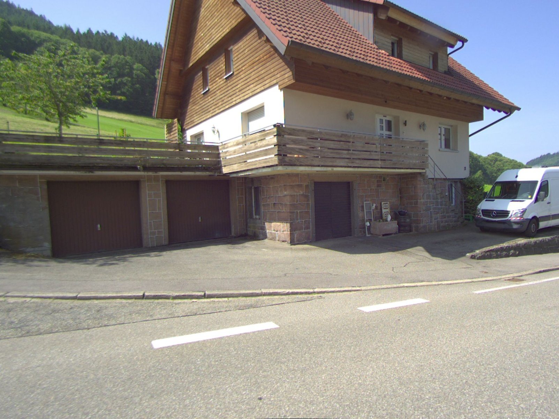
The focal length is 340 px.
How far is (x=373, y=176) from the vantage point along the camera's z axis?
13.5 metres

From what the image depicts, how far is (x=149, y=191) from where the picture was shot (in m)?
11.6

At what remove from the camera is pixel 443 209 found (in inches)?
587

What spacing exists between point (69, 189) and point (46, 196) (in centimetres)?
60

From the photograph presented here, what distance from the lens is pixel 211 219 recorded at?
13077 millimetres

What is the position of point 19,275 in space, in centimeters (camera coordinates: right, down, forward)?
(-469, 115, 649)

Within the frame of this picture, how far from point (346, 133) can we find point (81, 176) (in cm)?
807

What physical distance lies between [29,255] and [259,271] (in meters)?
5.61

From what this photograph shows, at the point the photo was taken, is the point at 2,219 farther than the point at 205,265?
Yes

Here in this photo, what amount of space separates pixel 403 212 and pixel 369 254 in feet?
17.4

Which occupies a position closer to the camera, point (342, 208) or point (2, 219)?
point (2, 219)

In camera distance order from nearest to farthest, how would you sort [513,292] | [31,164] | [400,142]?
[513,292] < [31,164] < [400,142]

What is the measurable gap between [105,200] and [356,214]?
864 cm

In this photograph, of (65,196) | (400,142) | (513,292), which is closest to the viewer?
(513,292)

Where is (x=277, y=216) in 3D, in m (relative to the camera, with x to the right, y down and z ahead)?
(-0.05, 0.23, 11.56)

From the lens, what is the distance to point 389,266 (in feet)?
27.4

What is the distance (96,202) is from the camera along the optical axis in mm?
11030

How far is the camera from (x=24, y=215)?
9.80 m

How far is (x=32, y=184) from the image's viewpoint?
9.92 metres

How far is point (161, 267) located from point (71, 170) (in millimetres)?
4552

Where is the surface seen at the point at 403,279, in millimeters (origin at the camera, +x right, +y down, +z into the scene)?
(2665, 1454, 7250)

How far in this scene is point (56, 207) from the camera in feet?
34.2
